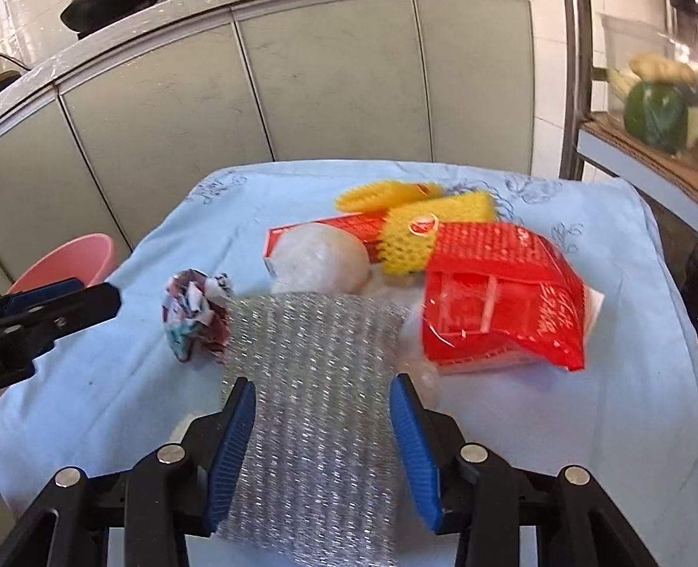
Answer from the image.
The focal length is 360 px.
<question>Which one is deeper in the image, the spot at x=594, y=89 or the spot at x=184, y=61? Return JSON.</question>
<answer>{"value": "spot at x=184, y=61"}</answer>
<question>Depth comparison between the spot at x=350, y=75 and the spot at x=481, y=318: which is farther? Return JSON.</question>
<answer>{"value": "spot at x=350, y=75"}</answer>
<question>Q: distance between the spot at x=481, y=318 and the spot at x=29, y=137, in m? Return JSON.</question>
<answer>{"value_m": 0.871}</answer>
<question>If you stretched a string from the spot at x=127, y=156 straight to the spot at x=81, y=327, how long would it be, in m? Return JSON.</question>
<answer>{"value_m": 0.664}</answer>
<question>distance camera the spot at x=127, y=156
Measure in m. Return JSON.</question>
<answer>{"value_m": 0.628}</answer>
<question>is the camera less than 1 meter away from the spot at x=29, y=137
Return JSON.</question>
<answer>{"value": true}</answer>
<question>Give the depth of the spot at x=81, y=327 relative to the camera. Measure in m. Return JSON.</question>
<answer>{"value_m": 0.135}</answer>
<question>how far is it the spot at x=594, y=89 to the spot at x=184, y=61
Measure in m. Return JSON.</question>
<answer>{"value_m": 0.711}</answer>
